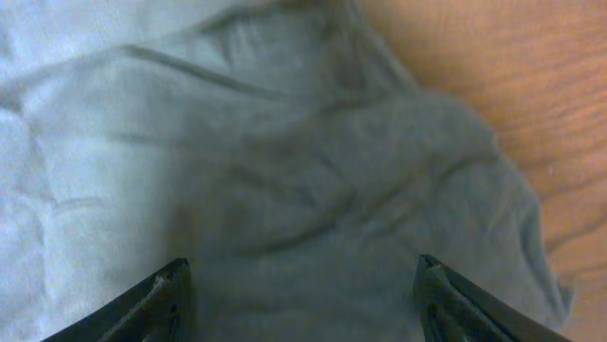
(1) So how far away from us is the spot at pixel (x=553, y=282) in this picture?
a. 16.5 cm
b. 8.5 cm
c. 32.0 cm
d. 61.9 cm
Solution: a
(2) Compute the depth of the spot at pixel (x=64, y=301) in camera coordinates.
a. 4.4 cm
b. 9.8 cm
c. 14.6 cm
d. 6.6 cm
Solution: c
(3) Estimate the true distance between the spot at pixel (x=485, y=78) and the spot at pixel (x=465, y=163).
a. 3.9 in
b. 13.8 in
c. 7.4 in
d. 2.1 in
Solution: d
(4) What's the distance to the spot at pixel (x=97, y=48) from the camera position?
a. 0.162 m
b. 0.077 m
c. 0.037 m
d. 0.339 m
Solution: a
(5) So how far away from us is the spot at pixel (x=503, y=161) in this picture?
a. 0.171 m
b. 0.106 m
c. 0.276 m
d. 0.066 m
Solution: a
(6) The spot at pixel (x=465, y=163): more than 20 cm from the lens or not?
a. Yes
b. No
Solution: b
